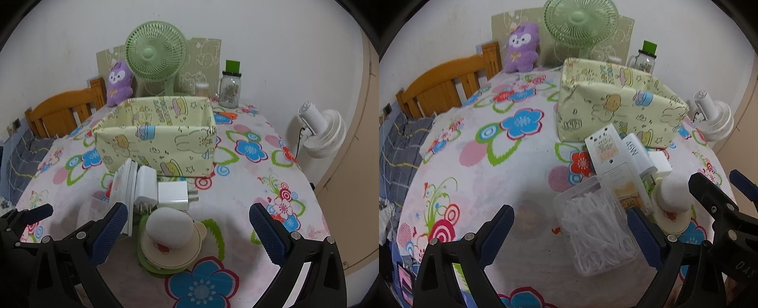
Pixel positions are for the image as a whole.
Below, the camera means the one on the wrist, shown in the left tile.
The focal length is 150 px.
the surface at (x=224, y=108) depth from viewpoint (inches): 20.0
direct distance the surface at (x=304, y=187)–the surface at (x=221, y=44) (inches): 23.8
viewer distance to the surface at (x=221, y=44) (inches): 17.9
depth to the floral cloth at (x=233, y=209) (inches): 8.0
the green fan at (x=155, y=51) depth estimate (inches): 12.7
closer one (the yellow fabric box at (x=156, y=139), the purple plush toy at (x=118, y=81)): yellow fabric box
